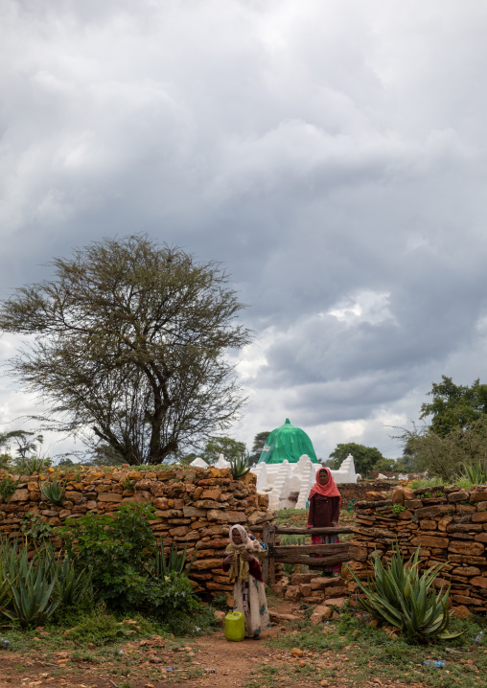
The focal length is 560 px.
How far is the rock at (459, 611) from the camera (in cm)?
693.0
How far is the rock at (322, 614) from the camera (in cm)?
742.2
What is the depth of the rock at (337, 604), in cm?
801.6
